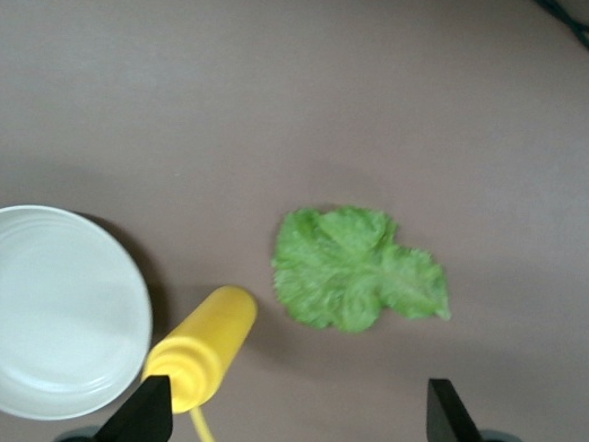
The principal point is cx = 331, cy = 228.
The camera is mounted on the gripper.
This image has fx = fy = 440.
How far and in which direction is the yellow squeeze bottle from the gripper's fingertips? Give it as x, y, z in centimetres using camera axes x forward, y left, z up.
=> (10.8, 7.3, -1.7)
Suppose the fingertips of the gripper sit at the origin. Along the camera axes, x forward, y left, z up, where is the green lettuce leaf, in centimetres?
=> (22.5, -2.1, 2.4)
